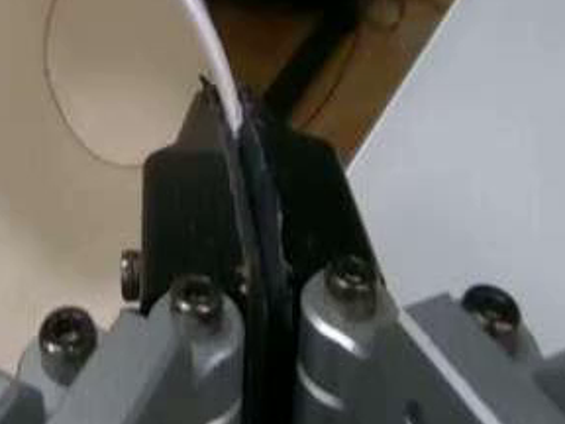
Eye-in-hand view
How much is the distance from pixel column 112, row 220 to pixel column 326, row 105, in millimetres?
1569 millimeters
For pixel column 556, row 26 and pixel column 34, row 220, whose distance to the camera is larger?
pixel column 556, row 26
How far into the scene is pixel column 110, row 48, counting from the camera, in millimetres?
200 millimeters
I need to know which is nearer the camera, pixel column 387, row 183 or pixel column 326, row 105.
pixel column 387, row 183
Guess how far pixel column 112, row 220 is from the lens. In millimetres, please.
211 millimeters
how far away is pixel column 426, row 209 from the camera in this shot
In millimetres, please.
345 millimeters
